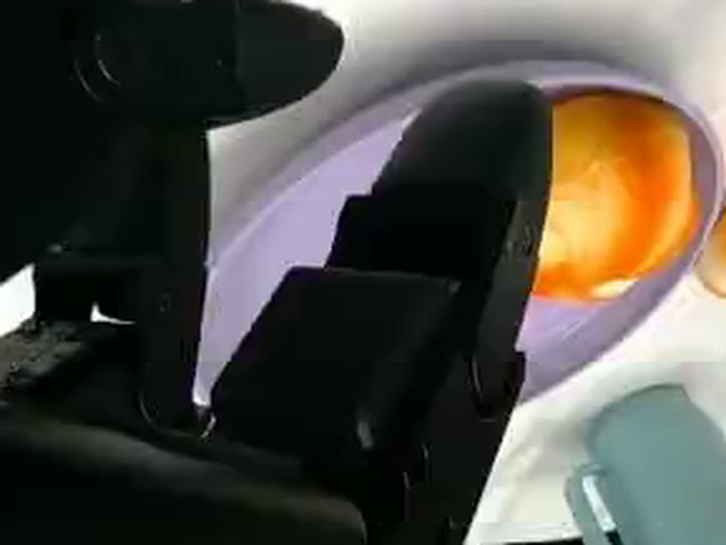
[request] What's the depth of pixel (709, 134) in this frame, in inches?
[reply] ~12.8 in
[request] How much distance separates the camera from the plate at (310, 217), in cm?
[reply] ~32.4 cm
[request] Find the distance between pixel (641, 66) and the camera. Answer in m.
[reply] ~0.324 m
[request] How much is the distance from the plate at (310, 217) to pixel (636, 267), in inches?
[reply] ~4.2 in
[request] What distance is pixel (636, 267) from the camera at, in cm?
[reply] ~32.0 cm
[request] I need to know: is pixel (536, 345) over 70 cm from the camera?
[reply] No
